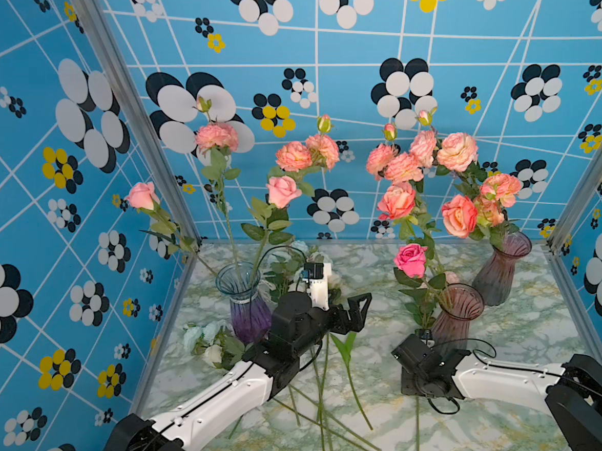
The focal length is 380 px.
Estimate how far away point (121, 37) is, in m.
0.81
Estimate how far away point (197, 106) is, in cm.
81.5
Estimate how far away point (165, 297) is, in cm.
110.6
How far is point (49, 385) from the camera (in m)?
0.69
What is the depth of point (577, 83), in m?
0.88
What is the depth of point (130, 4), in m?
0.77
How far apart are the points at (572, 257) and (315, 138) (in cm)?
90.2
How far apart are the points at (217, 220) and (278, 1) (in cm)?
64.9
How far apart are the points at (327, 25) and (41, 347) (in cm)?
82.6
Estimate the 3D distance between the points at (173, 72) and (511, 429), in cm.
112.0
